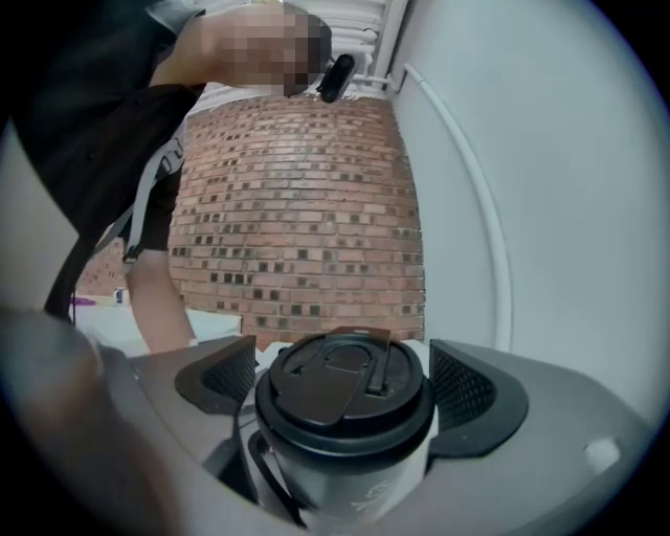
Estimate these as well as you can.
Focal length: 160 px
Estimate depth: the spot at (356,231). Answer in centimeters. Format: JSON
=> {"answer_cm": 70.5}
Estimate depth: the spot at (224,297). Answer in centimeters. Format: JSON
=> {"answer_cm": 62.3}
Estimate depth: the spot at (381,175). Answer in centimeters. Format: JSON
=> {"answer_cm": 76.6}
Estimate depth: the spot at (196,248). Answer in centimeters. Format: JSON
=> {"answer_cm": 64.2}
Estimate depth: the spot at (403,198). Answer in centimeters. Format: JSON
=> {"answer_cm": 75.4}
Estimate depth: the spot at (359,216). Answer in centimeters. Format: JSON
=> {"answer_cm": 71.9}
